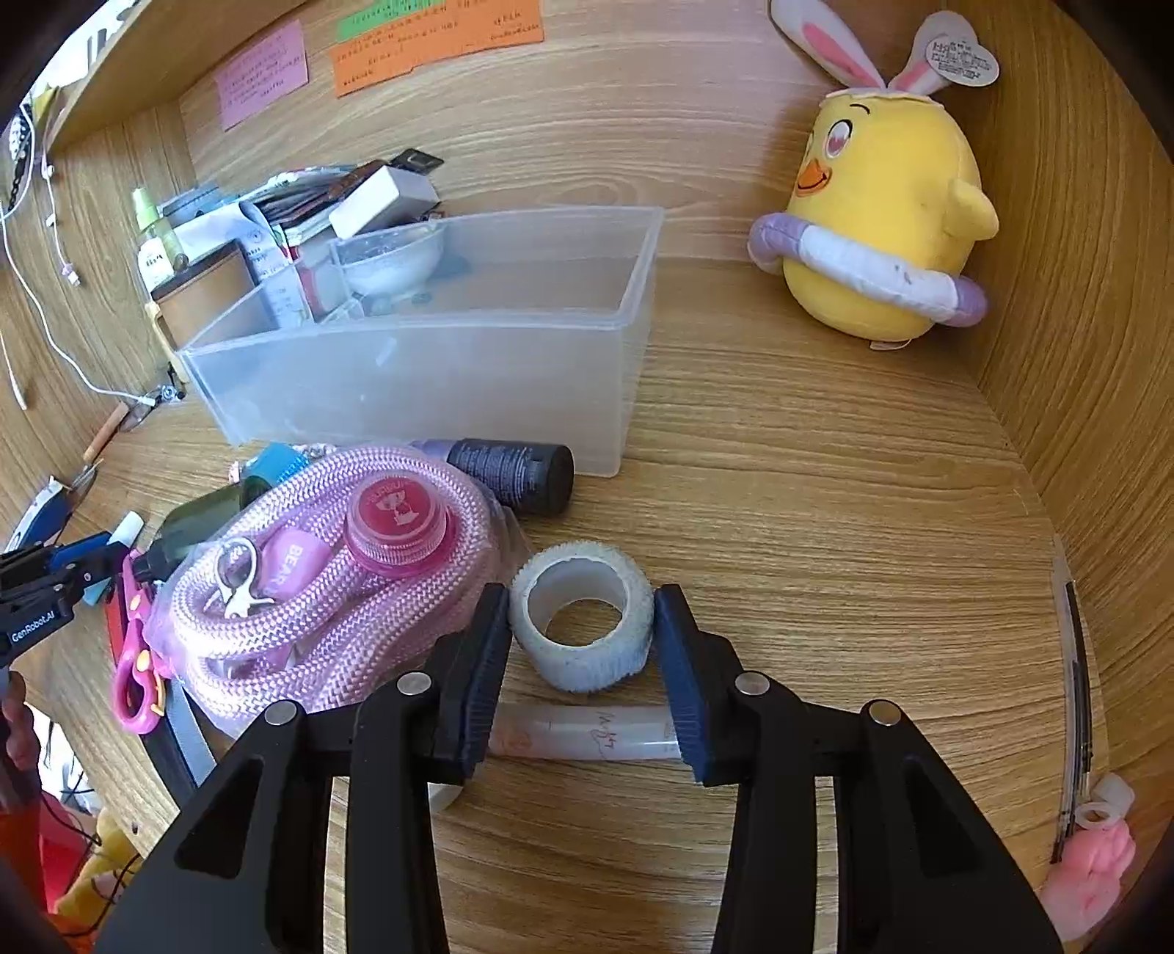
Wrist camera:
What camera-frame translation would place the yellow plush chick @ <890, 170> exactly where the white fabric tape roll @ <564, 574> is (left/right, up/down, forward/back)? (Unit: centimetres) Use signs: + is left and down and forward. [+16.6, +18.9, -1.8]
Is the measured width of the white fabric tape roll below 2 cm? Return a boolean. false
